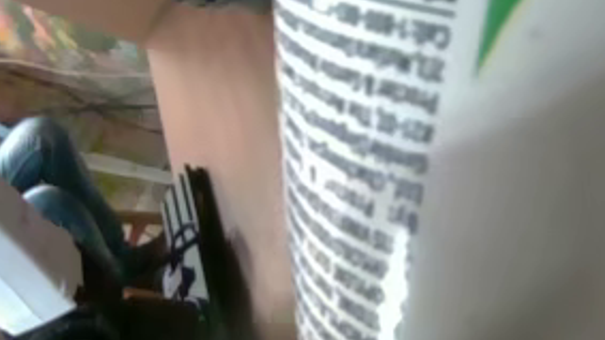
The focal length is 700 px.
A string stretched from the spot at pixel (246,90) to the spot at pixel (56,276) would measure 27.4 cm.
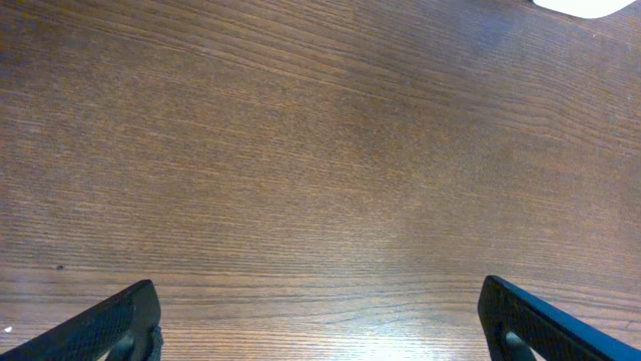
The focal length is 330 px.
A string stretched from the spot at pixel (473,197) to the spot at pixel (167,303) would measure 24.2 cm.
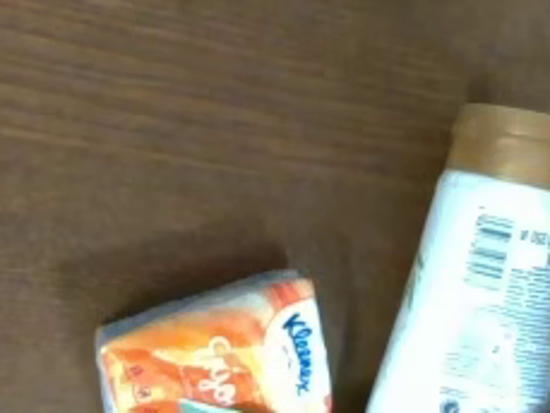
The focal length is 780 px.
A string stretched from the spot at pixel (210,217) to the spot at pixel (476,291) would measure 9.9 cm.
